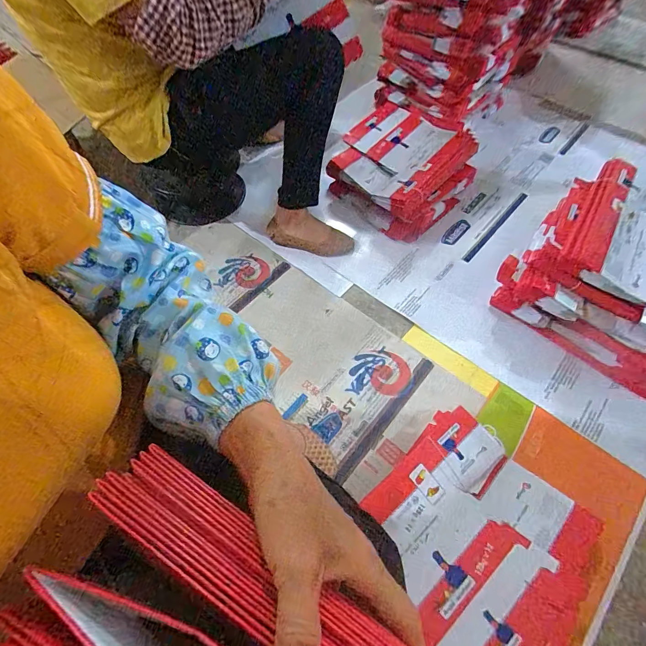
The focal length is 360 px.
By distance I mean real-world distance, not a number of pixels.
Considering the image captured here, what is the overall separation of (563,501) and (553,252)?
0.46 metres

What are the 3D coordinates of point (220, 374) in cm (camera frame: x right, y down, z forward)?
(-7.5, 3.8, 26.7)

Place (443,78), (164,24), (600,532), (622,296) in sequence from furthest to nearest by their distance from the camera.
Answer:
(443,78) → (622,296) → (600,532) → (164,24)

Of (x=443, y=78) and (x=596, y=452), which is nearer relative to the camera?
(x=596, y=452)

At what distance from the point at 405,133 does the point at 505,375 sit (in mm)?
698

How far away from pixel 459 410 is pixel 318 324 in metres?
0.35

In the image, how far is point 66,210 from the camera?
0.740 feet

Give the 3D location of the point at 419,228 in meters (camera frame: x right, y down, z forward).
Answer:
(0.246, -0.242, 0.928)

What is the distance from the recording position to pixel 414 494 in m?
0.62

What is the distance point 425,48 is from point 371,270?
2.203 ft

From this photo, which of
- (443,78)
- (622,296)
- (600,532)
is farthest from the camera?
(443,78)

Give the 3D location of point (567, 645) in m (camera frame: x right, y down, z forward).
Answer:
(0.335, 0.442, 0.498)

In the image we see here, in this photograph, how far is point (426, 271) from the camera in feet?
2.98

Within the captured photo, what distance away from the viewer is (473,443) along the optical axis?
660 millimetres

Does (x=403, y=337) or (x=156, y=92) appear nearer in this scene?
(x=156, y=92)

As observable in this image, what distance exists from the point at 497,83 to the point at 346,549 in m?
1.34

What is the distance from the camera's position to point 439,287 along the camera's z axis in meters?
0.89

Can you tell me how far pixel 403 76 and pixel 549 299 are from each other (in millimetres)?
849

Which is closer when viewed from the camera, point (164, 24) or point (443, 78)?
point (164, 24)

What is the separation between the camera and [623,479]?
64.0 centimetres

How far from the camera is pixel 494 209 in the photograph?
39.75 inches

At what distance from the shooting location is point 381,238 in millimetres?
980

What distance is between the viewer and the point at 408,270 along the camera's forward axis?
0.91 metres
